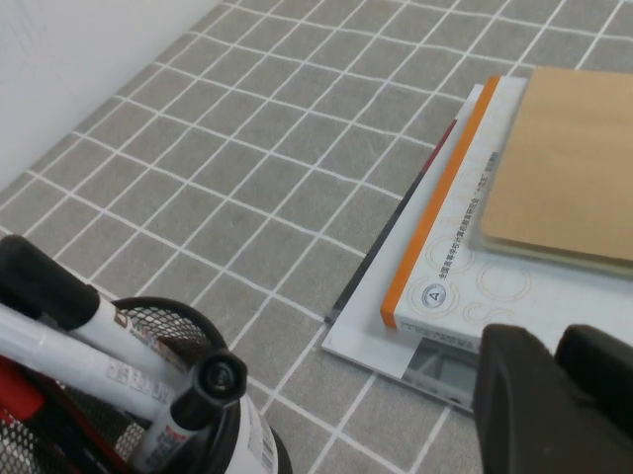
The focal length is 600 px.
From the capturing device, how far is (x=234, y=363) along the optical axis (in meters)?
0.175

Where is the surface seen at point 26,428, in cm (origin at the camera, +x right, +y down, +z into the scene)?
(-10.0, 6.5, 21.2)

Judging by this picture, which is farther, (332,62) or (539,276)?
(332,62)

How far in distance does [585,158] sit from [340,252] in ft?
0.463

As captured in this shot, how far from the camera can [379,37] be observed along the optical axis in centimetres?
48.5

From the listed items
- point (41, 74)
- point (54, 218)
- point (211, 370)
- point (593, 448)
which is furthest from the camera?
point (41, 74)

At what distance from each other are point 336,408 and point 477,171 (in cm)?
15.5

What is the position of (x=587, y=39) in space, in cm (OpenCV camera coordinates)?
(19.7, -14.5, 42.8)

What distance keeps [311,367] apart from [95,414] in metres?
0.117

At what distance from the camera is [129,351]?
22.2cm

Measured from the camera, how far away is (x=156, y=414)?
0.221m

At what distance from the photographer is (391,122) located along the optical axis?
0.419 metres

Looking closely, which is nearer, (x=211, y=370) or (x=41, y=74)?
(x=211, y=370)

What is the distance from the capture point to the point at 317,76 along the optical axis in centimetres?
47.0

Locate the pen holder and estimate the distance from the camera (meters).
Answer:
(168, 318), 0.232 meters

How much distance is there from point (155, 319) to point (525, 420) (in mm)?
180

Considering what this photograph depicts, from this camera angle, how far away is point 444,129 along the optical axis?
1.317 ft

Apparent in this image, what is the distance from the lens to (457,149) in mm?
358
